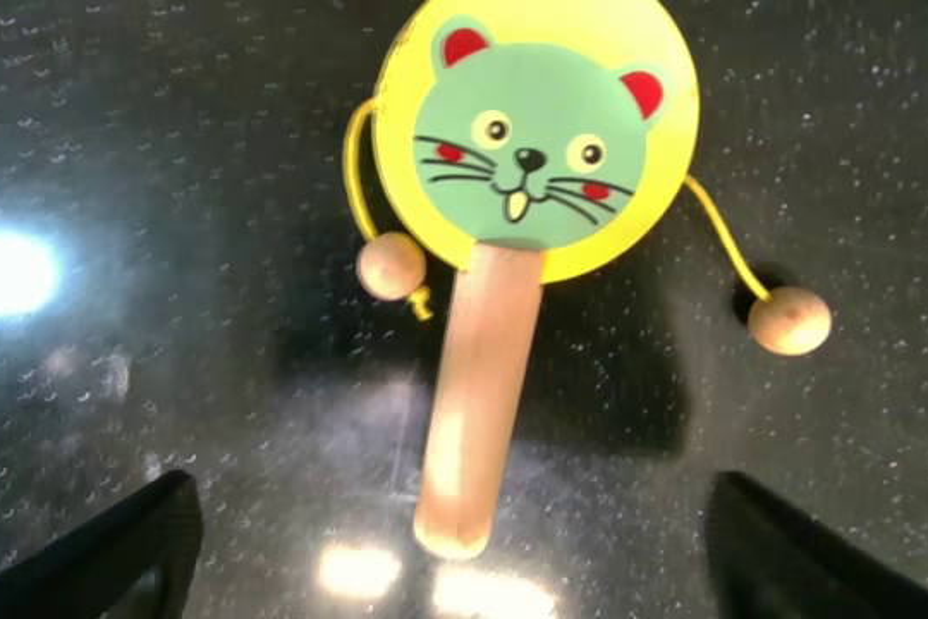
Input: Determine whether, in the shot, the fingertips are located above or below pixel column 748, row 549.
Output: above
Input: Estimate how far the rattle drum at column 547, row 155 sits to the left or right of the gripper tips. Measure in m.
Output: right 0.021
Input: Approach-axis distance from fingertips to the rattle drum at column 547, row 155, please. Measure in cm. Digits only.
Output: 1.9
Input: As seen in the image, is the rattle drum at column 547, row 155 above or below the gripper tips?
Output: above
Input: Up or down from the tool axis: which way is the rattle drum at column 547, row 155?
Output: up
